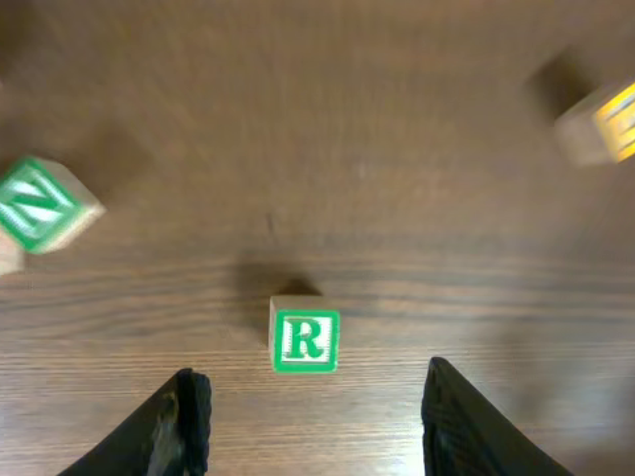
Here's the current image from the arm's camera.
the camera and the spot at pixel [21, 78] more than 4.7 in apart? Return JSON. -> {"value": true}
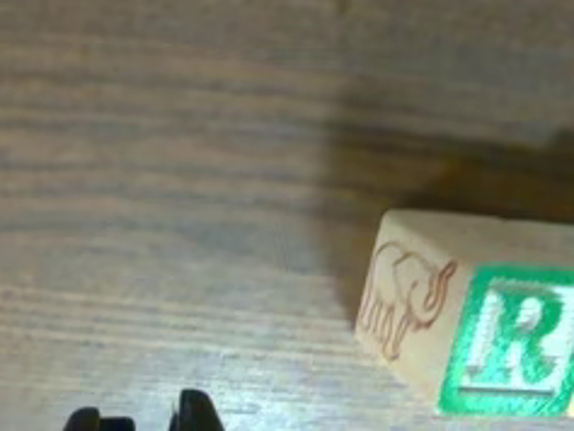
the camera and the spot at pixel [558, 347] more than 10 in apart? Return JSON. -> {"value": false}
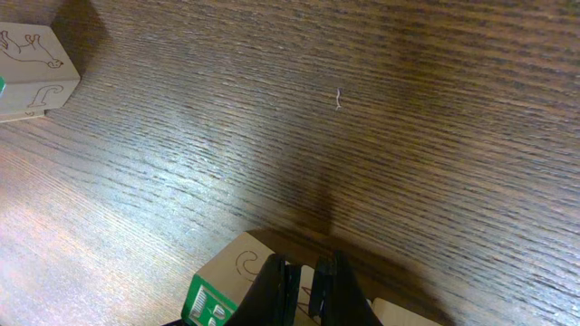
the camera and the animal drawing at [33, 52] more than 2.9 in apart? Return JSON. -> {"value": true}
